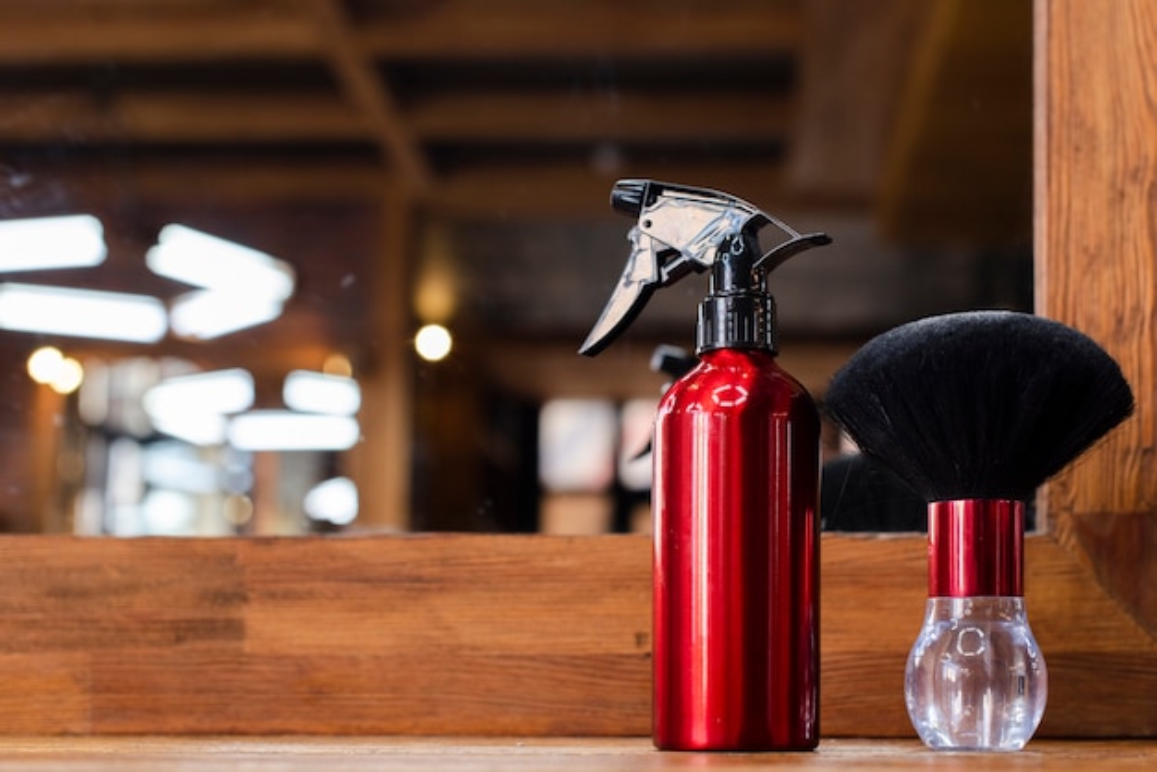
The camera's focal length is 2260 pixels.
Q1. Before I go further, how long is the red spray bottle near [725, 486]? No need to be exact.
A1. around 22 cm

Q2. Which would measure longer end to end, the spray nozzle near [682, 244] or the neck duster brush?
A2. the neck duster brush

Q3. Compute the norm of the vector from the neck duster brush near [978, 492] to the black brush bristle near [978, 403]. No need to be exact.
A3. around 4 cm

Q4. Does a 20 cm opening suffice to grasp the neck duster brush across its width? (yes/no)
A4. yes

Q5. Edge to edge, how wide is the red spray bottle near [725, 486]? No need to be exact.
A5. around 6 cm

Q6. What is the true length of the black brush bristle, not its size in pixels? No need to be exact.
A6. around 12 cm

Q7. I want to know how far the red spray bottle near [725, 486] is from the camera. No need to be exact.
A7. around 88 cm

Q8. In this picture, how far from the camera is the neck duster brush? No need to be exact.
A8. around 88 cm

